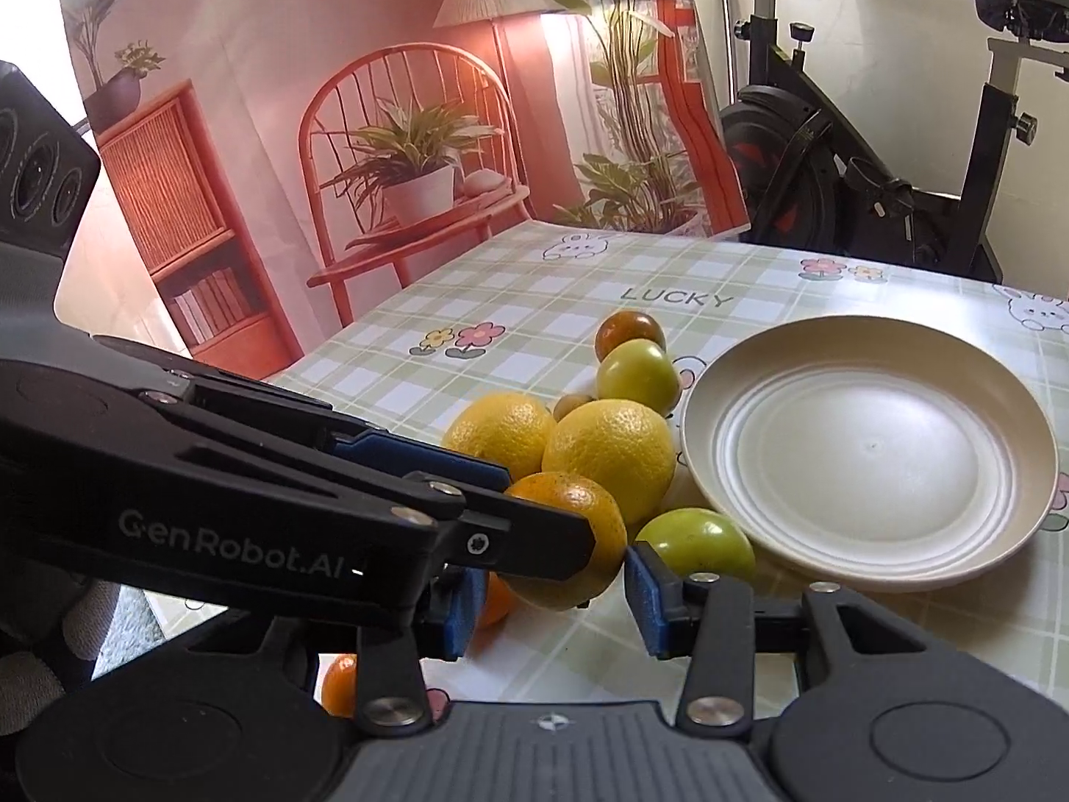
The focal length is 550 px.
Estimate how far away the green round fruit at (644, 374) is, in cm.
28.8
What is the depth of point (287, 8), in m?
0.621
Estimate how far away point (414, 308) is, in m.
0.519
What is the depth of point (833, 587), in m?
0.090
